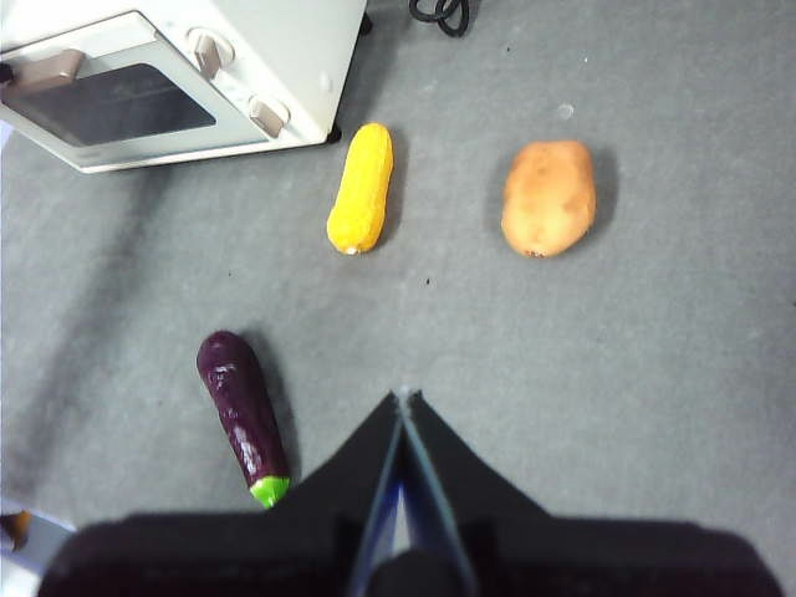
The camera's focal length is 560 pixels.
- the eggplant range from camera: 43.7 cm
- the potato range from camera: 37.8 cm
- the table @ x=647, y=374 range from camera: 36.1 cm
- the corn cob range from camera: 47.5 cm
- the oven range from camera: 47.7 cm
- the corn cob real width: 4.2 cm
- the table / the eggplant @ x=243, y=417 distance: 29.5 cm
